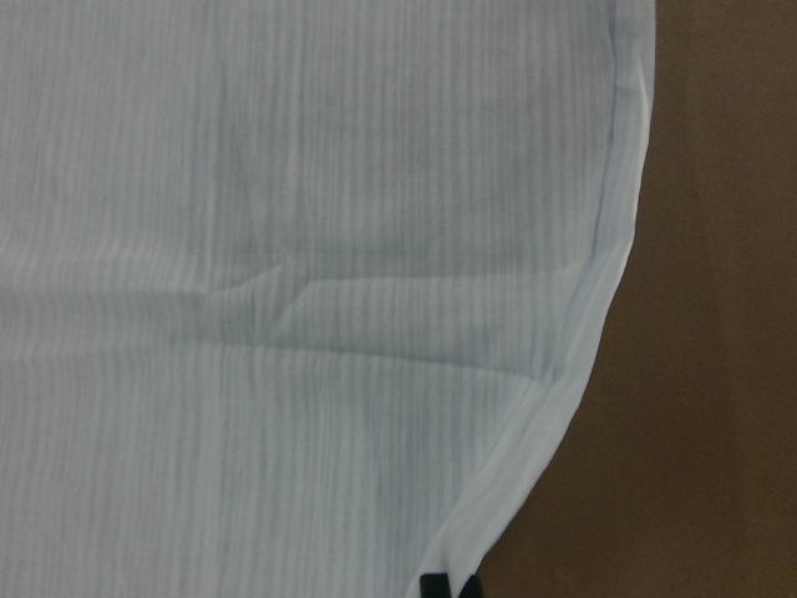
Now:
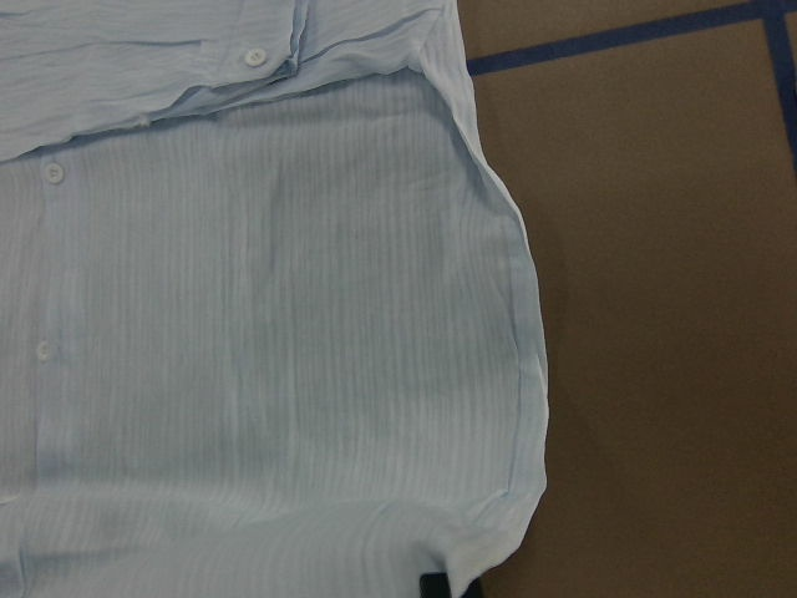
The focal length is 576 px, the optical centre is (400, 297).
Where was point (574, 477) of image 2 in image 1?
[669, 234]
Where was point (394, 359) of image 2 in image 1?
[441, 71]
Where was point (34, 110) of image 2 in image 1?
out of view
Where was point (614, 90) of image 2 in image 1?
out of view
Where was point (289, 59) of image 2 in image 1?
out of view
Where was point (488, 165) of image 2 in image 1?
out of view
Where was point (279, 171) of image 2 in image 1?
out of view
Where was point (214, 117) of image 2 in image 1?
out of view
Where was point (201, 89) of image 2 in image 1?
out of view
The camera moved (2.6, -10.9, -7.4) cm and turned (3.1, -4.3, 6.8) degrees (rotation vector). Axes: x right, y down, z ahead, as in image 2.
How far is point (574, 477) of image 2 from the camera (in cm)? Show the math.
Same point in image 1: (669, 234)
Lens distortion: small
With the camera's turn undone = (669, 234) rotated by (-3.1, 4.3, -6.8) degrees = (714, 229)
Shift in y = 229 - 477 = -248 px
Pixels from centre = 229 - 297 = -68 px
Depth = (focal length · move down - pixels from centre · move ahead) / shift = (576 · (-10.9) - (-68) · (-7.4)) / (-248) = (-6278.4 - 503.2) / (-248) = -6781.6 / (-248) = 27.3 cm
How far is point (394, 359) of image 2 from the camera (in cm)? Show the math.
Same point in image 1: (441, 71)
Lens distortion: small
With the camera's turn undone = (441, 71) rotated by (-3.1, 4.3, -6.8) degrees = (458, 99)
Shift in y = 99 - 359 = -260 px
Pixels from centre = 99 - 297 = -198 px
Depth = (focal length · move down - pixels from centre · move ahead) / shift = (576 · (-10.9) - (-198) · (-7.4)) / (-260) = (-6278.4 - 1465.2) / (-260) = -7743.6 / (-260) = 29.8 cm
